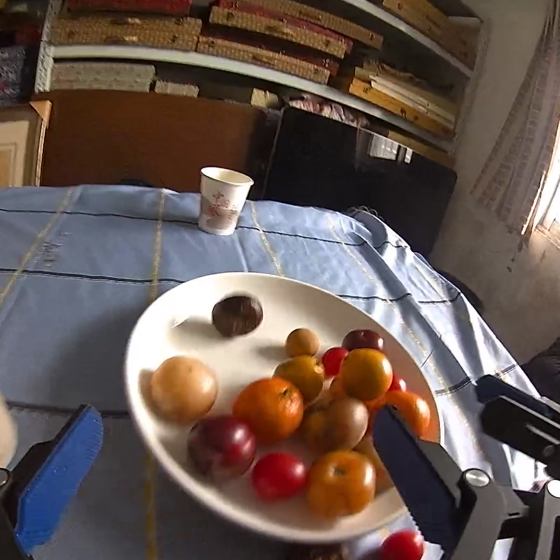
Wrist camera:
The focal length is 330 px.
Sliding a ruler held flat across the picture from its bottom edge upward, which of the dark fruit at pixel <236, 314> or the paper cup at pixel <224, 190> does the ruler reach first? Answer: The dark fruit.
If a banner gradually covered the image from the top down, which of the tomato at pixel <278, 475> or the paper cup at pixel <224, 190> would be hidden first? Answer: The paper cup.
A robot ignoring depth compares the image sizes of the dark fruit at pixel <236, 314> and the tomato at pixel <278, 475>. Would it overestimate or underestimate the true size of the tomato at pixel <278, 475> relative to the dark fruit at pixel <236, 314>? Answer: Overestimate.
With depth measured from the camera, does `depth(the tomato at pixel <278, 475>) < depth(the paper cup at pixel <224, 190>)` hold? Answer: Yes.
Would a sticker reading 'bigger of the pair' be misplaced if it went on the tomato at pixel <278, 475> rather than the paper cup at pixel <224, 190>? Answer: Yes.
